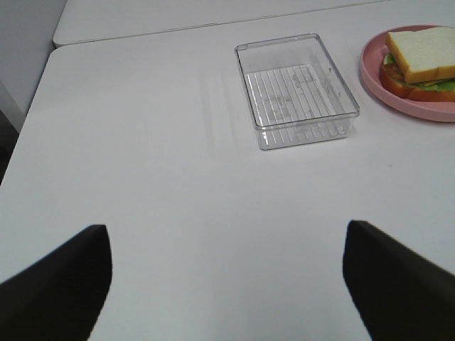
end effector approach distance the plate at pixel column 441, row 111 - 34 centimeters
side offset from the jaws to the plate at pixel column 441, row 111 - right: 28 centimeters
